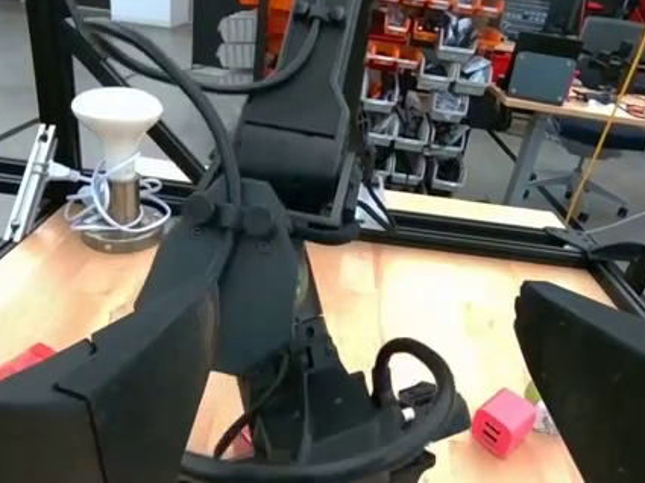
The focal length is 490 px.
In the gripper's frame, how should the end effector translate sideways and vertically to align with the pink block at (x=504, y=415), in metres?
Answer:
0.133 metres to the right, 0.223 metres down
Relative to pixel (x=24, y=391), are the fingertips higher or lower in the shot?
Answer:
Higher
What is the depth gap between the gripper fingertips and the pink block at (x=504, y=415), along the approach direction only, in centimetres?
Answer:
Approximately 20.3 centimetres
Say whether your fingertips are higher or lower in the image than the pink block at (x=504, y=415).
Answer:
Higher
